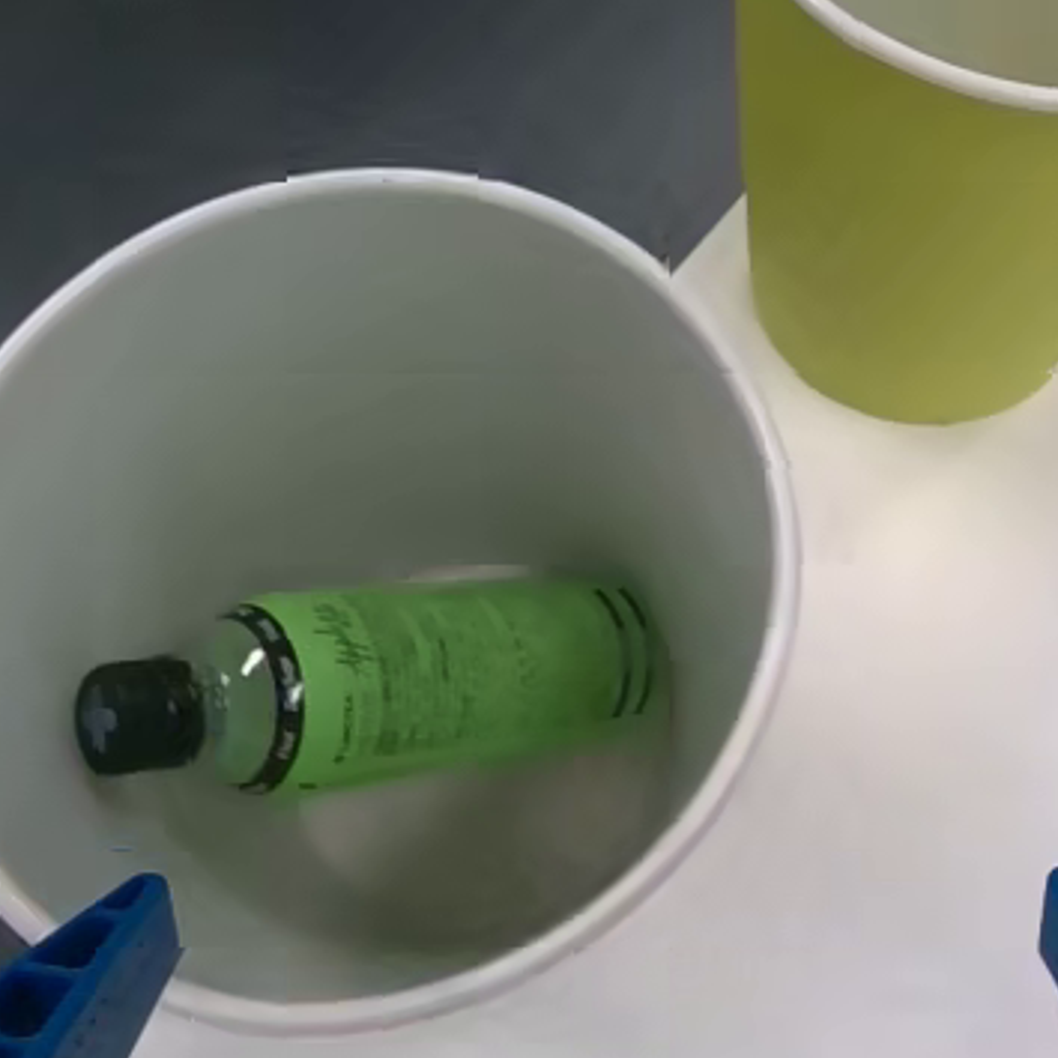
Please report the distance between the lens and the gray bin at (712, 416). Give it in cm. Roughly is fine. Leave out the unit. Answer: 30
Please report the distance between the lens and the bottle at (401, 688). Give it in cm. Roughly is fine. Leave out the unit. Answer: 36
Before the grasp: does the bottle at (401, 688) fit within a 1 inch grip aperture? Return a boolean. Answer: false
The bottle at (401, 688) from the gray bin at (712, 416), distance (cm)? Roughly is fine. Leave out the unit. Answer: 14
